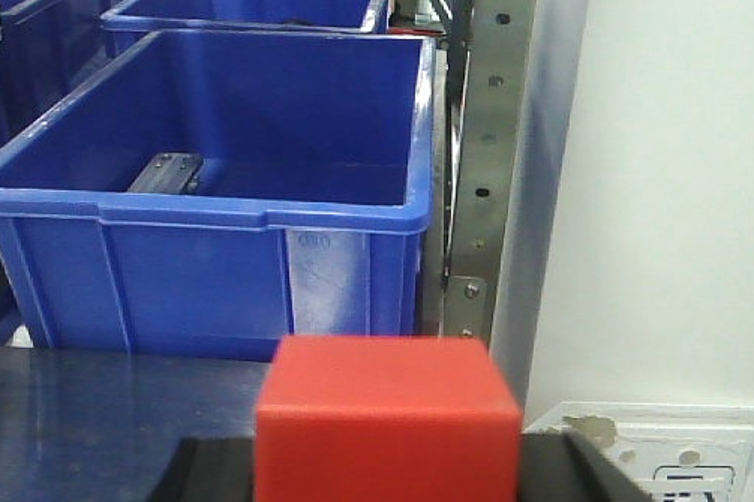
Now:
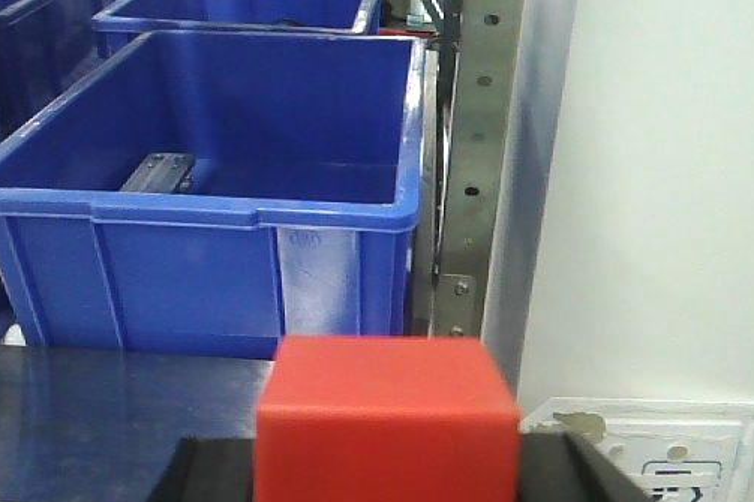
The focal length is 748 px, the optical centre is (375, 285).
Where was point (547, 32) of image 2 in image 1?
[560, 31]
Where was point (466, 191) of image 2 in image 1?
[477, 192]
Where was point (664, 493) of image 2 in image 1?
[676, 498]
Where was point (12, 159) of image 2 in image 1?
[19, 159]
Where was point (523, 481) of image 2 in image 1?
on the gripper
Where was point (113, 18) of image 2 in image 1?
[120, 17]
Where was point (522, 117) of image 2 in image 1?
[533, 117]
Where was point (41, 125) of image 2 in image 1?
[48, 124]
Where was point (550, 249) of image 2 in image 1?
[562, 251]
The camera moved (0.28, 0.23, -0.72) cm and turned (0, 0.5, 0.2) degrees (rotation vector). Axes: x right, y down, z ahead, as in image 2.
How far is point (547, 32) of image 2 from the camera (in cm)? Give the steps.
Same point in image 1: (560, 31)
Lens distortion: small
With the camera's turn undone = (560, 31) rotated by (0, -0.5, -0.2) degrees = (552, 31)
Disparity in x = 552 - 547 = 5 px, too small to triangulate
Depth by eye ≈ 75.1 cm
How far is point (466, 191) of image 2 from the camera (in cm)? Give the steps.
Same point in image 1: (477, 192)
Lens distortion: small
With the camera's turn undone = (477, 192) rotated by (0, -0.5, -0.2) degrees = (470, 192)
Disparity in x = 470 - 466 = 4 px, too small to triangulate
Depth by eye ≈ 68.0 cm
